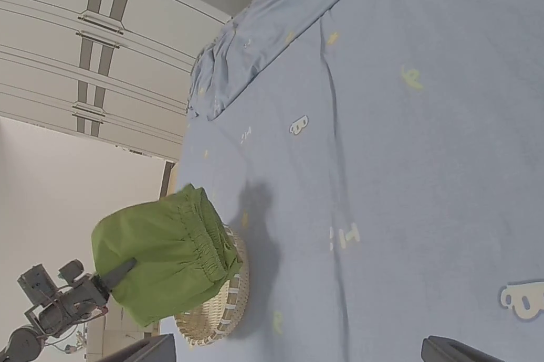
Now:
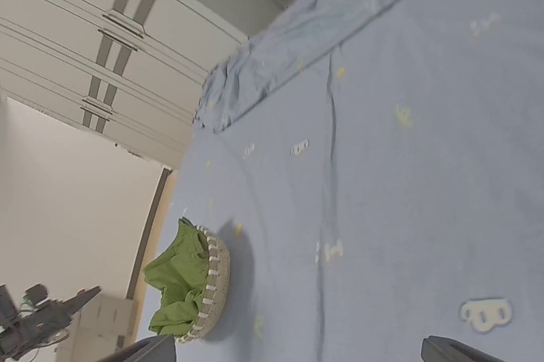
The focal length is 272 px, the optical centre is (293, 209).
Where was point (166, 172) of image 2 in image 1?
[169, 165]
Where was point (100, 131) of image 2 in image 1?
[95, 135]
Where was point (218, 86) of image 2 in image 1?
[207, 71]
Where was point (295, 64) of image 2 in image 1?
[284, 36]
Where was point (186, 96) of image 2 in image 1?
[176, 87]
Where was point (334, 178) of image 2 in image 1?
[341, 155]
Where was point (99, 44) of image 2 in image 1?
[80, 47]
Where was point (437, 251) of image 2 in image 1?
[468, 229]
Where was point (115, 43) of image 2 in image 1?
[96, 44]
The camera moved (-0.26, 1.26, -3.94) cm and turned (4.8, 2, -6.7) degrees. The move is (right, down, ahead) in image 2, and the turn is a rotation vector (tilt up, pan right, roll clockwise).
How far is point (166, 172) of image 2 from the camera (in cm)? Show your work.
Match in image 1: (169, 165)
Lens distortion: too large to triangulate
Estimated depth ~ 349.5 cm
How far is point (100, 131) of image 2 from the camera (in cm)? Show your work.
Match in image 1: (95, 135)
Lens distortion: too large to triangulate
Estimated depth ~ 191.1 cm
